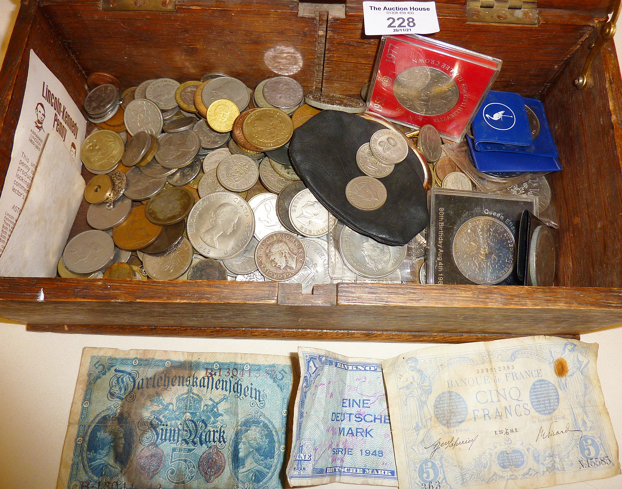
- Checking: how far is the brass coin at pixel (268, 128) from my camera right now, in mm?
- Estimated at 290 mm.
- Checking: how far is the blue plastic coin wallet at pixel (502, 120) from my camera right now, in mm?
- Estimated at 295 mm.
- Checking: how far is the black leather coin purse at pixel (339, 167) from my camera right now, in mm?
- Estimated at 284 mm.
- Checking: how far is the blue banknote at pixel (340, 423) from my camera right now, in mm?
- Estimated at 265 mm.
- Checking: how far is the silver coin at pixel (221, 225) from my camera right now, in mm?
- Estimated at 282 mm.
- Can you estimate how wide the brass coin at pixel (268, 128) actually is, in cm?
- The brass coin at pixel (268, 128): about 3.0 cm.
